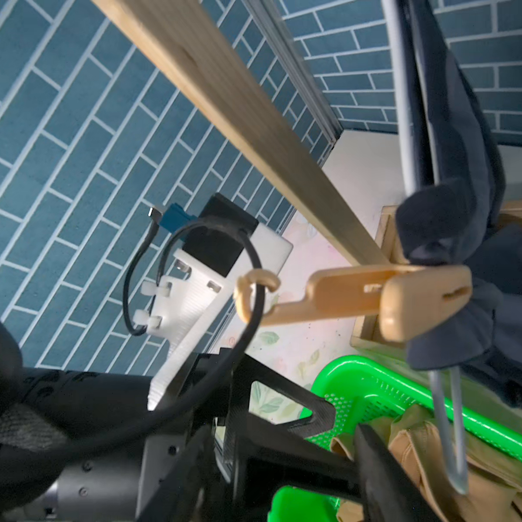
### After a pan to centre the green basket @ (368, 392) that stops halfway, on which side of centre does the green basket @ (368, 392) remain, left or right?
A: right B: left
A

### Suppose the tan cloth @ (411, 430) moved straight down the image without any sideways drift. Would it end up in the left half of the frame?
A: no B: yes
A

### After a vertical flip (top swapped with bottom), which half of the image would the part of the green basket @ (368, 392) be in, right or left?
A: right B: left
A

